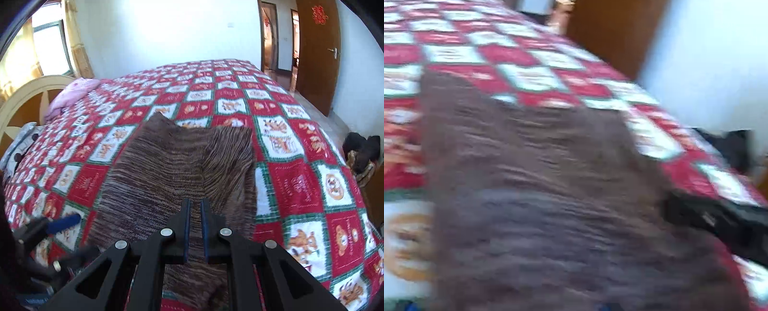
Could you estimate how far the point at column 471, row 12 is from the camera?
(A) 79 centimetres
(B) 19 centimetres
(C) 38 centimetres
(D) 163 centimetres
(A) 79 centimetres
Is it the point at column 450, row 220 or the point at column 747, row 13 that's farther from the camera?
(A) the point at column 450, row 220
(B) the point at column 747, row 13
(B) the point at column 747, row 13
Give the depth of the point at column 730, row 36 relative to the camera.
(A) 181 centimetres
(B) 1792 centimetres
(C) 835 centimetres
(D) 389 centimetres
(A) 181 centimetres
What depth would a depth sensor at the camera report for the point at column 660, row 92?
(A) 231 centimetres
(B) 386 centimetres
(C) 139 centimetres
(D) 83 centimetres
(A) 231 centimetres
